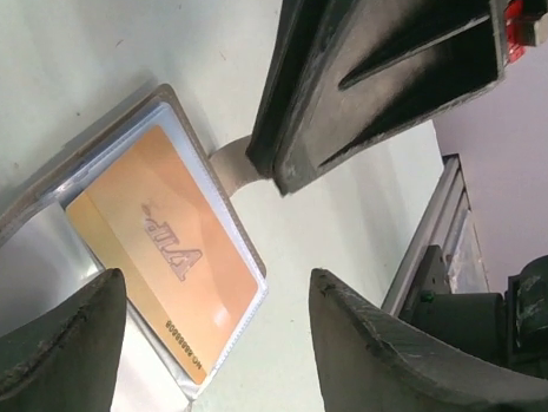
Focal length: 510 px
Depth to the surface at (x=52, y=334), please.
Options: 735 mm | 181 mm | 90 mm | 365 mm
90 mm

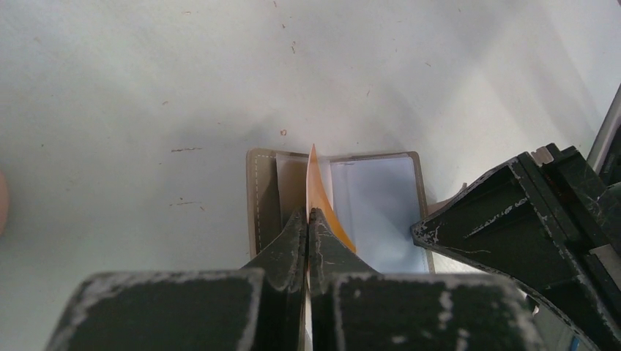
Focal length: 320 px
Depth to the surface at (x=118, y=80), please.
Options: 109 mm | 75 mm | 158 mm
158 mm

